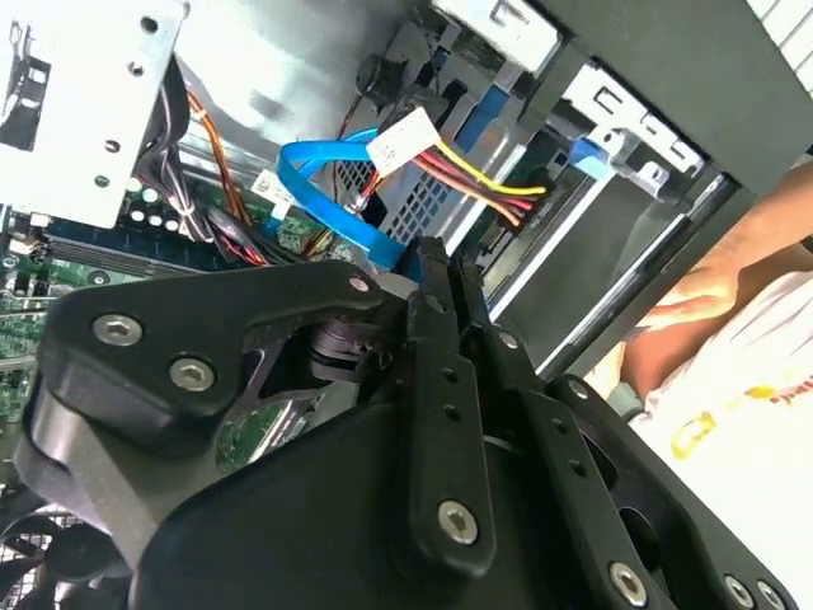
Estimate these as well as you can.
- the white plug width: 0.5 inches
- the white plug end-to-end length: 1.0 inches
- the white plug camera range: 6.8 inches
